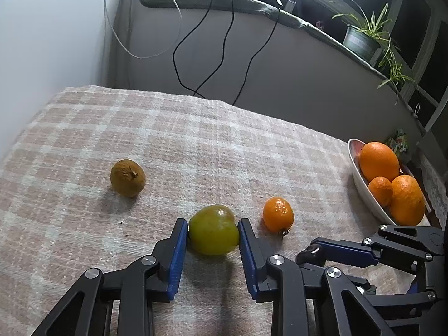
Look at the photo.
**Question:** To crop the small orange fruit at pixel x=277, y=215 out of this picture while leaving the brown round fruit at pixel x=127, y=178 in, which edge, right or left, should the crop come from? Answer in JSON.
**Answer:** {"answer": "right"}

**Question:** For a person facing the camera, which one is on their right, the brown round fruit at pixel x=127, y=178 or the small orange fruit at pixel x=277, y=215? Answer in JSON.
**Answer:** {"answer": "the brown round fruit"}

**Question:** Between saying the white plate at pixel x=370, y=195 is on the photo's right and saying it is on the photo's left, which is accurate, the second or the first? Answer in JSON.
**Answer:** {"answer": "the first"}

